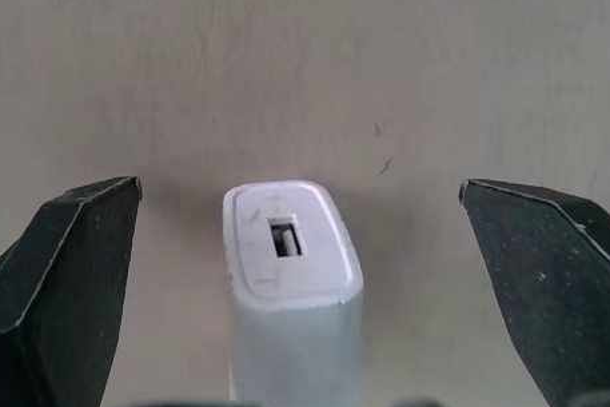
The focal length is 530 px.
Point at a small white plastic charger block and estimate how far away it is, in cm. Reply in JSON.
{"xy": [296, 280], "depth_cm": 9.0}
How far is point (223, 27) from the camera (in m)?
0.102
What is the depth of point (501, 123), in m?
0.117
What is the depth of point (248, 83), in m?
0.107
